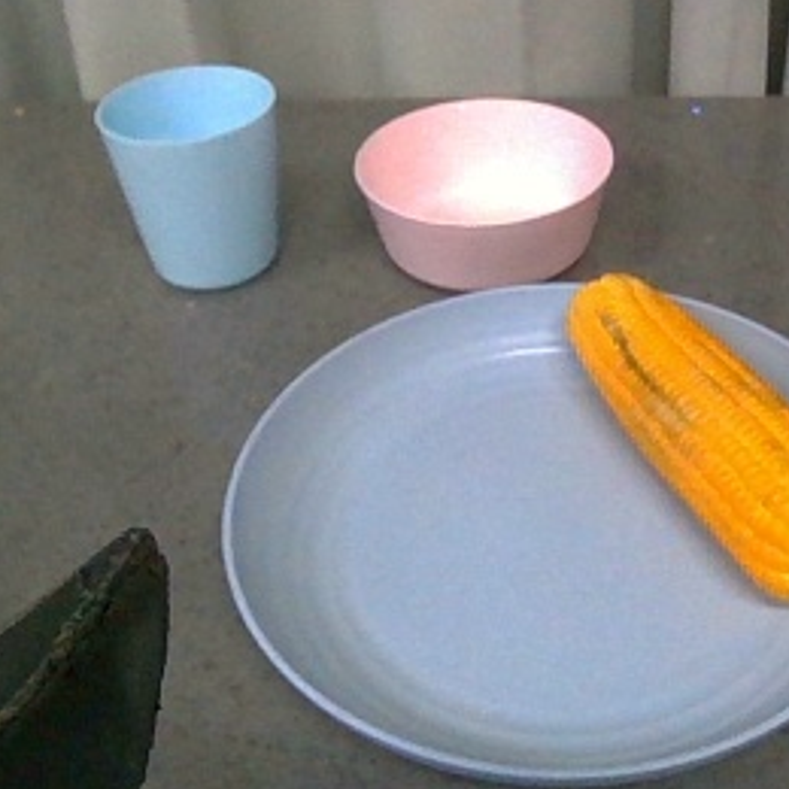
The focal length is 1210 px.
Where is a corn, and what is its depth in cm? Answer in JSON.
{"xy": [729, 432], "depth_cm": 39.9}
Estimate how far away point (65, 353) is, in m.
0.515
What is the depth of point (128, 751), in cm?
9.0
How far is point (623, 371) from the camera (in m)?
0.439
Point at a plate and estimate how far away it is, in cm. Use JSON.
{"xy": [414, 581], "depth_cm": 40.0}
